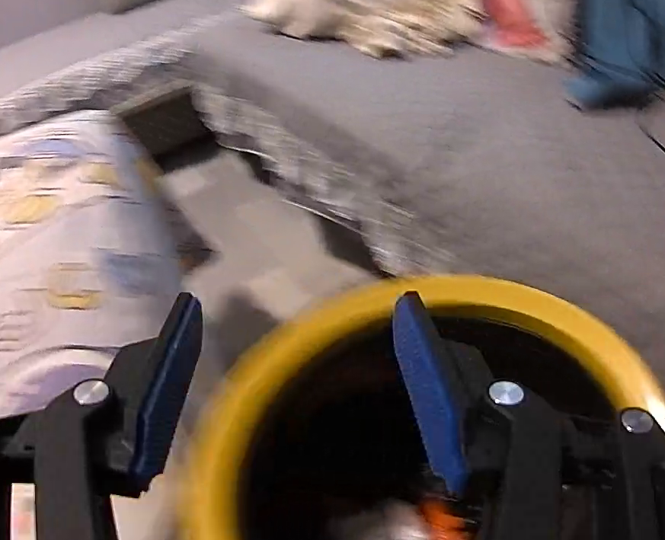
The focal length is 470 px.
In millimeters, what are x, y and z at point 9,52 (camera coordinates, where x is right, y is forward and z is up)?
(-1393, 1495, 878)

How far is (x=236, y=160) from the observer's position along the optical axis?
142.9 cm

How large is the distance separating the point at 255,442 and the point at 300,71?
750 mm

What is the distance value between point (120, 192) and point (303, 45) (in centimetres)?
66.3

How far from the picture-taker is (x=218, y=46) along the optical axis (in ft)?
3.463

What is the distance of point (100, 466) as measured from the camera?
6.8 cm

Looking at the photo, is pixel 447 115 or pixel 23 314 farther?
pixel 447 115

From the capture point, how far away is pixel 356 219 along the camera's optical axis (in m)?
0.800

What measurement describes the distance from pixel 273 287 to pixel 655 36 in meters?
0.965

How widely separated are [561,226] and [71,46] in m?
1.639

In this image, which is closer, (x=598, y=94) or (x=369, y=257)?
(x=598, y=94)

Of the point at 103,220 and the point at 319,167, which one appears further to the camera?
the point at 319,167

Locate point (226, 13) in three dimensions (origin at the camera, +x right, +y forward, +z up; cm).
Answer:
(-33.5, 130.3, 81.0)

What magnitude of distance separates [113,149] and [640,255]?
2.010 ft

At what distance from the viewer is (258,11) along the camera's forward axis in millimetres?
991

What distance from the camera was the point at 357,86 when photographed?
0.763 m

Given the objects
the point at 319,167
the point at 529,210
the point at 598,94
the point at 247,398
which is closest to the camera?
the point at 247,398

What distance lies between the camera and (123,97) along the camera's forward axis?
1213 mm

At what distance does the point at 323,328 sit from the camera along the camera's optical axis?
30.0 centimetres

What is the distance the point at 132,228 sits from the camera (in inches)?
16.48

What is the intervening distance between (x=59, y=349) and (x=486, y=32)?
3.055ft

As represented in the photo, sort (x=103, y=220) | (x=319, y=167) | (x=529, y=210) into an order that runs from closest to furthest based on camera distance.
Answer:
(x=103, y=220) → (x=529, y=210) → (x=319, y=167)

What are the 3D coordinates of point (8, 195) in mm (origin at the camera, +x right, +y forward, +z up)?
(-344, 409, 65)
